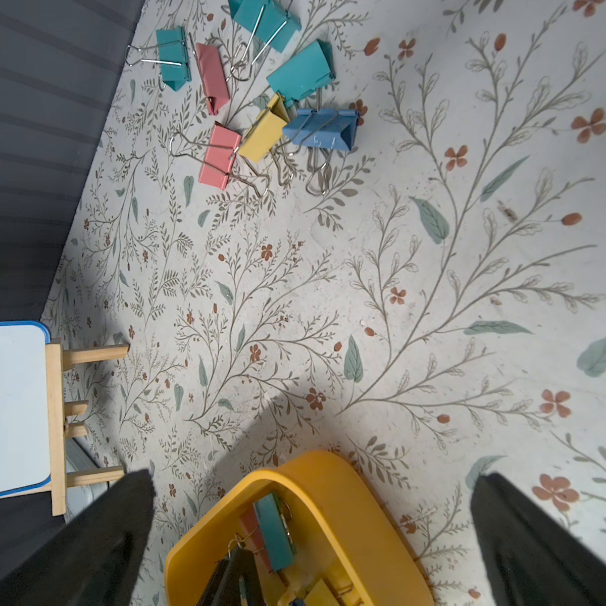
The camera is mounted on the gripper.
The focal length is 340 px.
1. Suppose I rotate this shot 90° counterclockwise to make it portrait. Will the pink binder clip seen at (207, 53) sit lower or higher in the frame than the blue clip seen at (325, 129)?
lower
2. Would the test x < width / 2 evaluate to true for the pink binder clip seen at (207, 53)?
yes
